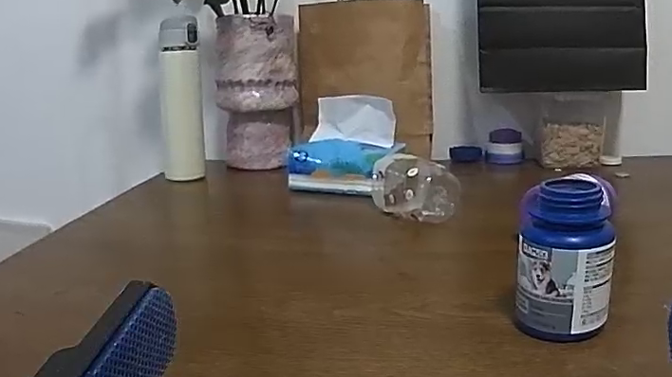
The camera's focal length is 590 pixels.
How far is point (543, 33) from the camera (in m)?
0.832
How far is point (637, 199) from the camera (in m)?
0.692
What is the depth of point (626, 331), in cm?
36.0
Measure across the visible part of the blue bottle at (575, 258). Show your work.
True size ≈ 6.2 cm
Edge pixels: (517, 255), (614, 260)
Size in pixels = √((614 - 517)² + (260 - 255)²) = 97 px
